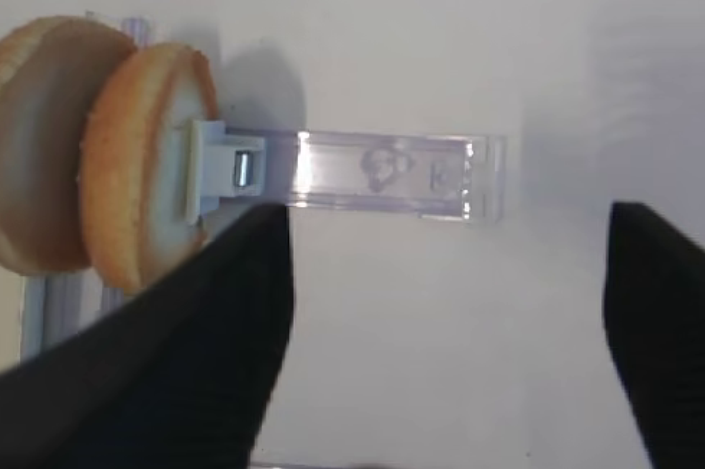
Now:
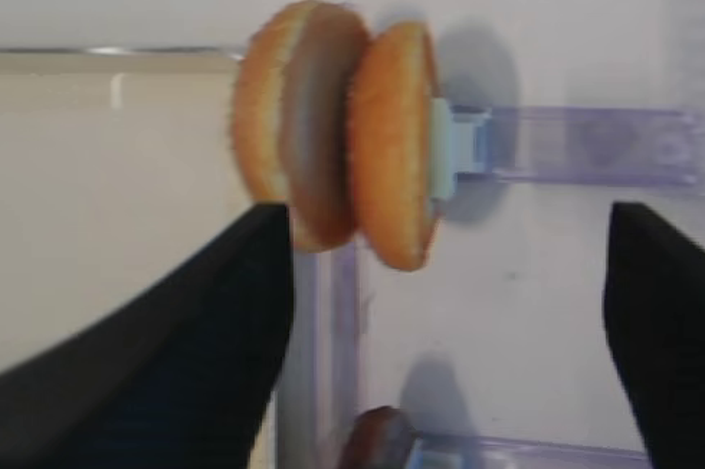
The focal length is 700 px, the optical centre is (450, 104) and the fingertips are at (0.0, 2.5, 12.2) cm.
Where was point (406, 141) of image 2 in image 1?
[129, 166]
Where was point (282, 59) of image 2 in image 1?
[3, 77]
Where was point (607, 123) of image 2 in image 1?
[386, 150]
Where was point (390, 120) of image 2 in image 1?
[115, 143]
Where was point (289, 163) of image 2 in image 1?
out of view
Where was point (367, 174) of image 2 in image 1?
[87, 198]
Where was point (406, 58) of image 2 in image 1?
[143, 81]
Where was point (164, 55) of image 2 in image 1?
out of view
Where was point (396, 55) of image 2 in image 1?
[133, 78]
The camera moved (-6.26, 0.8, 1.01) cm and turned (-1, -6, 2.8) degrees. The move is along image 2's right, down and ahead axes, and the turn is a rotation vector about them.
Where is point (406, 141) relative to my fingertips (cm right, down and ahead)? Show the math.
In image 1: (129, 166)
Lens distortion: small
Without the rotation = (129, 166) rotated by (1, 6, -2.8) degrees = (217, 165)
Shift in x = 217 - 406 = -189 px
Pixels from centre = 217 - 450 = -233 px
Depth = (focal length × move right - pixels from centre × move ahead) / shift = (700 × (-6.26) - (-233) × 1.01) / (-189) = (-4382 - (-235.33)) / (-189) = -4146.67 / (-189) = 21.9 cm
Right of the camera = (x - centre x) × depth / focal length = (406 - 450) × 21.9 / 700 = -1.4 cm
Down from the camera = (y - centre y) × depth / focal length = (141 - 104) × 21.9 / 700 = 1.2 cm
From the fingertips = (right, down, depth) - fingertips = (-1.4, 1.2, 21.9) - (0.0, 2.5, 12.2) = (-1.4, -1.3, 9.7) cm
Would the fingertips close on that exact spot? no
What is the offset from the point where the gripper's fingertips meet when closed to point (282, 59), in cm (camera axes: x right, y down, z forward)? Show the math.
In image 1: (3, 77)
Lens distortion: small
Without the rotation = (3, 77) rotated by (1, 6, -2.8) degrees = (99, 86)
Shift in x = 99 - 282 = -183 px
Pixels from centre = 99 - 450 = -351 px
Depth = (focal length × move right - pixels from centre × move ahead) / shift = (700 × (-6.26) - (-351) × 1.01) / (-183) = (-4382 - (-354.51)) / (-183) = -4027.49 / (-183) = 22.0 cm
Right of the camera = (x - centre x) × depth / focal length = (282 - 450) × 22.0 / 700 = -5.3 cm
Down from the camera = (y - centre y) × depth / focal length = (59 - 104) × 22.0 / 700 = -1.4 cm
From the fingertips = (right, down, depth) - fingertips = (-5.3, -1.4, 22.0) - (0.0, 2.5, 12.2) = (-5.3, -3.9, 9.8) cm
Would the fingertips close on that exact spot? no
